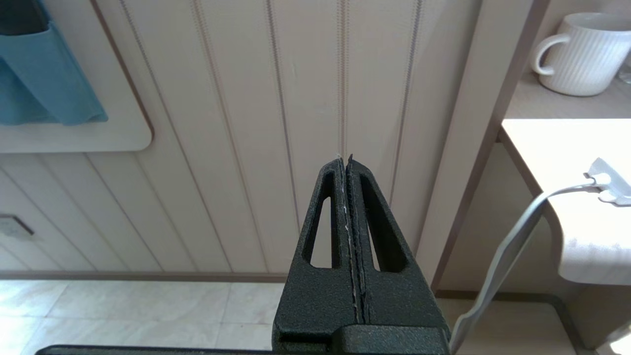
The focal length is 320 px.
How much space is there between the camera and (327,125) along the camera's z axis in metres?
0.652

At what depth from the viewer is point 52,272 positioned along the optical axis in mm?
1092

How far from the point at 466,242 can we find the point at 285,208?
19.09 inches

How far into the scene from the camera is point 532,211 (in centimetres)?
34.0

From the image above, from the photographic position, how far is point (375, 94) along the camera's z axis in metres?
0.604

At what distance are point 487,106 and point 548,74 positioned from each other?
5.20 inches

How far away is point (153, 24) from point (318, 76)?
0.291 meters

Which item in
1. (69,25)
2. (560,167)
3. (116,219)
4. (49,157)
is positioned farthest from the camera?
(116,219)

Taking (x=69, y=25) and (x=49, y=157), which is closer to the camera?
(x=69, y=25)

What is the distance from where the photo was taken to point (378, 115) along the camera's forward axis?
63.2 centimetres

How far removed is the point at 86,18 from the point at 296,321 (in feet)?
2.158

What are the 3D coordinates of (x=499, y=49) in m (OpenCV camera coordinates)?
(0.233, -0.169, 0.403)

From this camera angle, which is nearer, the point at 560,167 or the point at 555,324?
the point at 560,167

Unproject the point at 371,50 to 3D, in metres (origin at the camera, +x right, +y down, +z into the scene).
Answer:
(0.097, -0.226, 0.550)

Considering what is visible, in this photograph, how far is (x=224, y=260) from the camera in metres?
0.982

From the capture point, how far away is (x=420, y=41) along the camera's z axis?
53.5 cm

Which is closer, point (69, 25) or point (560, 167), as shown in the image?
point (560, 167)

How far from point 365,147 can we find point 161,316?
81.4 cm

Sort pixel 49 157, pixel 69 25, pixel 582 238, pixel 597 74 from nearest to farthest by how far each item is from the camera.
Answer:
pixel 582 238, pixel 597 74, pixel 69 25, pixel 49 157

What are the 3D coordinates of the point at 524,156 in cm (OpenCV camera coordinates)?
(25.0, -3.0, 38.1)

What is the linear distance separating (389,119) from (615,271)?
0.415 meters

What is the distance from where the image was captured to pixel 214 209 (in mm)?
832

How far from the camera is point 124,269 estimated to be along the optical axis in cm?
104.4
